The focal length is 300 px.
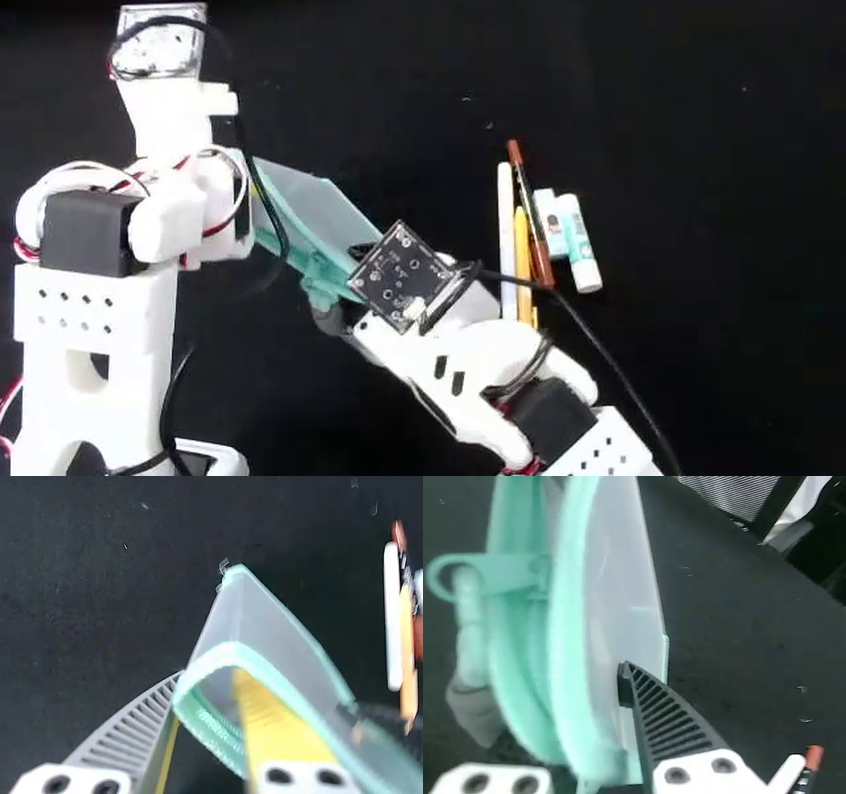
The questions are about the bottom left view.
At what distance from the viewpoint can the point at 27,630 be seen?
0.911 ft

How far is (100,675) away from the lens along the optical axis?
278 millimetres

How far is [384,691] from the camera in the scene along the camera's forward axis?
29.7 centimetres

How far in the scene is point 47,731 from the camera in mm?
272

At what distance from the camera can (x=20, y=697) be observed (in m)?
0.27

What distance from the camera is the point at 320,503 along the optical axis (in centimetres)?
30.5

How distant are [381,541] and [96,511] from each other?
0.932 feet

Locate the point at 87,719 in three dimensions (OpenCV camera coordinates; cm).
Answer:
(-10.7, 8.1, 27.6)

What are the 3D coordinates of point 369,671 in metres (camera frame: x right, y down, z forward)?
(0.162, 0.040, 0.296)

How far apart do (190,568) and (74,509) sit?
0.12 m

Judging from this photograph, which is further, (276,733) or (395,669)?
(395,669)

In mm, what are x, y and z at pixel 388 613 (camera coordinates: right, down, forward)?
(181, -16, 297)

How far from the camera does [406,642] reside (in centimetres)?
29.1

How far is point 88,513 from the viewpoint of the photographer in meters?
0.29

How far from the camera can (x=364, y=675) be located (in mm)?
296

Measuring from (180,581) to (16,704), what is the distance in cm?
18.6

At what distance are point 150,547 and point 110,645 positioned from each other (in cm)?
10.1

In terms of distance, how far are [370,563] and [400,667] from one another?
0.347 ft

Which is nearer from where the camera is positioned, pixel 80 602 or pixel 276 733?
pixel 276 733

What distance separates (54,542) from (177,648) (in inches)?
6.02
